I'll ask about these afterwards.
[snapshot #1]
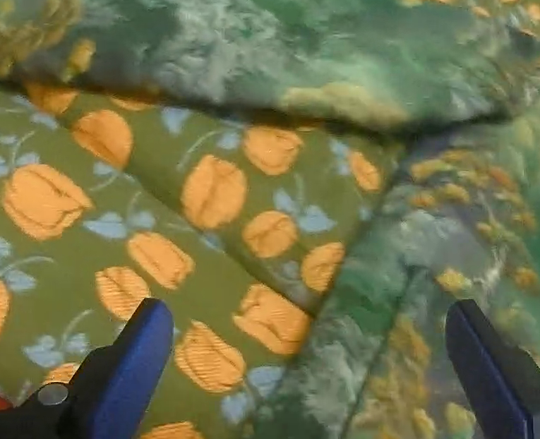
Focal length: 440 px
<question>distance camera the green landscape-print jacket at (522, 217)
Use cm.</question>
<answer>28.7 cm</answer>
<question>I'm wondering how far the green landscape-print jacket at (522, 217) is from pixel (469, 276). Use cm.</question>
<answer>7.9 cm</answer>
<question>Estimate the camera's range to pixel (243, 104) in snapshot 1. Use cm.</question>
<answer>27.6 cm</answer>
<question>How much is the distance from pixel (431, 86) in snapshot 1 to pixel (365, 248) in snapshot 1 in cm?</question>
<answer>13.6 cm</answer>
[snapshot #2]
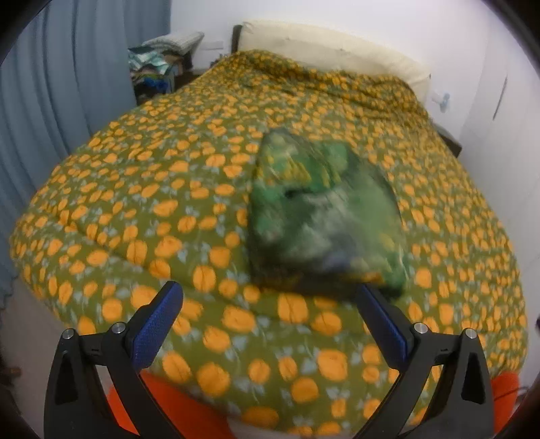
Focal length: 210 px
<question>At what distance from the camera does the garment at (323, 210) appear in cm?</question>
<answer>25.3 cm</answer>
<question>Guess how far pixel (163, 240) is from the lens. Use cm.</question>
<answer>33.6 cm</answer>
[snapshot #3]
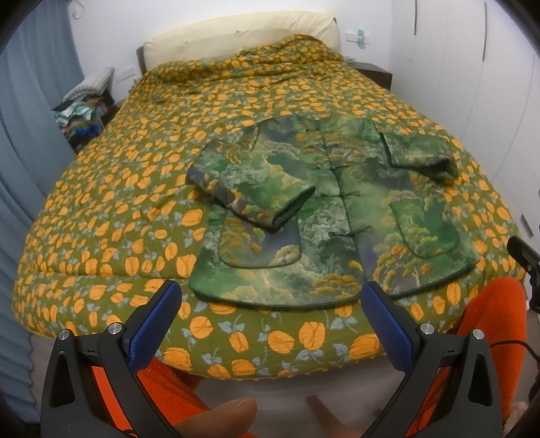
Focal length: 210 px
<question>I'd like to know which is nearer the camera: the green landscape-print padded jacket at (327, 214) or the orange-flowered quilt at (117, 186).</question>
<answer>the green landscape-print padded jacket</answer>
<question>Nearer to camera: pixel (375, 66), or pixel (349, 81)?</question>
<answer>pixel (349, 81)</answer>
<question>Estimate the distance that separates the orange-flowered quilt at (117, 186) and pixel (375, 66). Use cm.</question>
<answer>235.0 cm</answer>
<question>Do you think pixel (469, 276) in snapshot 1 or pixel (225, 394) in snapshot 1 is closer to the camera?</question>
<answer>pixel (225, 394) in snapshot 1</answer>
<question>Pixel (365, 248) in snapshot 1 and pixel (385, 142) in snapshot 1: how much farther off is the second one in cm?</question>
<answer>5.4 cm</answer>
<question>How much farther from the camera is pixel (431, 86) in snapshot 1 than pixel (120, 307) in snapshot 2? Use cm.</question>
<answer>6.6 cm</answer>
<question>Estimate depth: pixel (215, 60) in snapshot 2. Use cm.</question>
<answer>152.5 cm</answer>
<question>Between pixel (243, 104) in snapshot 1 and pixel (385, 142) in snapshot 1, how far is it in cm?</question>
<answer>10.6 cm</answer>
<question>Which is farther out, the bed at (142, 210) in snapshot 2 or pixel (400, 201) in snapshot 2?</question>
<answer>pixel (400, 201) in snapshot 2</answer>
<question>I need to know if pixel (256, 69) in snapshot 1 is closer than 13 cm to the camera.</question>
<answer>no</answer>
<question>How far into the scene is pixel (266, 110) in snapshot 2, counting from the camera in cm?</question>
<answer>77.4 cm</answer>
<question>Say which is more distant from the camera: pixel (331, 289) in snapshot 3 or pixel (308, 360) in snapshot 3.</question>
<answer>pixel (331, 289) in snapshot 3</answer>
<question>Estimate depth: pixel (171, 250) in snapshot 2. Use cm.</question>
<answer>32.6 cm</answer>
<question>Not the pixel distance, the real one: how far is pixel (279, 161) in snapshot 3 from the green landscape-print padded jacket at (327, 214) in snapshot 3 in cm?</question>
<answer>19.3 cm</answer>
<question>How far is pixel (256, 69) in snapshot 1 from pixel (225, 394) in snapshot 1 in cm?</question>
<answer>19.8 cm</answer>
